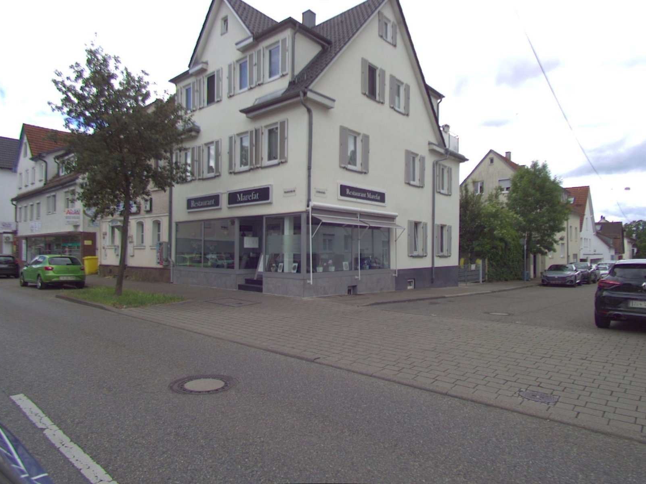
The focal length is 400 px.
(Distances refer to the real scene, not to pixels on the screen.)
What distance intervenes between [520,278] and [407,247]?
52.7 feet

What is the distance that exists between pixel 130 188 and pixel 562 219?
28047 mm

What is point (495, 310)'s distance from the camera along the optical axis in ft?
35.6

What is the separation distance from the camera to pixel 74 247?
89.5ft

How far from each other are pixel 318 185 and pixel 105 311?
694 centimetres

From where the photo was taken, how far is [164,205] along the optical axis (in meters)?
18.3

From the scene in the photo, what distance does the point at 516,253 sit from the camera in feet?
89.9

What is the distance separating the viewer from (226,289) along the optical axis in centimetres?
1484

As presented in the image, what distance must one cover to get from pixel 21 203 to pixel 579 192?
64882 millimetres

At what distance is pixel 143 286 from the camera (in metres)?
16.9

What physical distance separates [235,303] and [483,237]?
59.2ft

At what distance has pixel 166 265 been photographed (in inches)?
701

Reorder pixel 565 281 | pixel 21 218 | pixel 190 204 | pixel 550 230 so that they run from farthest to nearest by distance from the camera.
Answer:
pixel 21 218 → pixel 550 230 → pixel 565 281 → pixel 190 204

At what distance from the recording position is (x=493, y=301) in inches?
551

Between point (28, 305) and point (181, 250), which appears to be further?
point (181, 250)

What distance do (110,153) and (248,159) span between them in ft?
14.2

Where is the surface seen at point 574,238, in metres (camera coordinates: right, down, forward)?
(27.64, -0.40, 44.04)

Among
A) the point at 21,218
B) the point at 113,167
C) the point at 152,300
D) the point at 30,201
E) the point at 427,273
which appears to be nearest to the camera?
the point at 152,300

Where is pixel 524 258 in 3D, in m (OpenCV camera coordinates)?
(15.15, 1.19, 30.16)

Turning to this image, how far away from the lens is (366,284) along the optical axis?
14693 mm

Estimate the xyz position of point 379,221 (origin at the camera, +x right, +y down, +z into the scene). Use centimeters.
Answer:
(214, -74, 1514)

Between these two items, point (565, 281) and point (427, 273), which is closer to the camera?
point (427, 273)

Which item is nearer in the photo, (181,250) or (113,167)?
(113,167)
